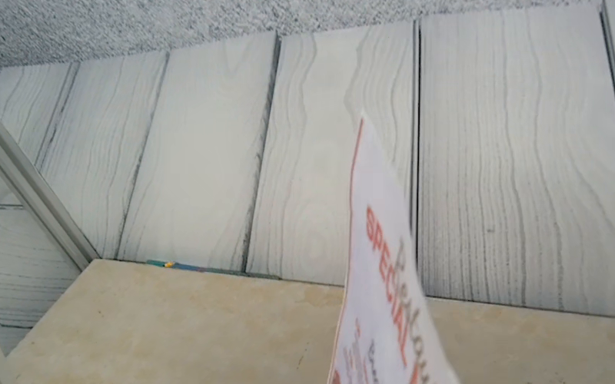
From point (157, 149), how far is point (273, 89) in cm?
17.4

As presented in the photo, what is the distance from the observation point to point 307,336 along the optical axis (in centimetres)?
50.9

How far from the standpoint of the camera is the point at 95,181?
0.683m

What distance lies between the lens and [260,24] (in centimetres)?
48.9

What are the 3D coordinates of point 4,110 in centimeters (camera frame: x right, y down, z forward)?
(-35.8, -8.0, 68.7)

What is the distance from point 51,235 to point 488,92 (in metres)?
0.605

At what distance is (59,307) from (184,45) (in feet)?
1.181

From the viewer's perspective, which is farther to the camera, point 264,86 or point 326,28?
point 264,86

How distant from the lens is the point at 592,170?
390 mm

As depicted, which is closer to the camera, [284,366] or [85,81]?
[284,366]

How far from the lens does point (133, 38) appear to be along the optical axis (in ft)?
1.830

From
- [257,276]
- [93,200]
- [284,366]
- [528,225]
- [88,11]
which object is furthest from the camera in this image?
[93,200]

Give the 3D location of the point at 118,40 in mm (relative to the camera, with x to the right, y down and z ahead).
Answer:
(-181, -129, 567)

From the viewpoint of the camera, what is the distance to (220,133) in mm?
562

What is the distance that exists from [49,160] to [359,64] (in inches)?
17.36

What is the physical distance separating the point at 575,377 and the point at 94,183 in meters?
0.585

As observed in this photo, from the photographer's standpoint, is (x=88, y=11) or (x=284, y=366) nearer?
(x=284, y=366)

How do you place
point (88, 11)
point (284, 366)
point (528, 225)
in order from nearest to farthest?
point (528, 225), point (284, 366), point (88, 11)

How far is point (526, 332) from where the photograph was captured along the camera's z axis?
1.431 feet

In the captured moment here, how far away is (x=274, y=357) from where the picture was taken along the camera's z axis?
0.501 metres

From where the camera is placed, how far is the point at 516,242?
447 mm

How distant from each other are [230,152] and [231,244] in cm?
11.5

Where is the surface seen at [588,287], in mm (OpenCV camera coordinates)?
(249, 78, 431)
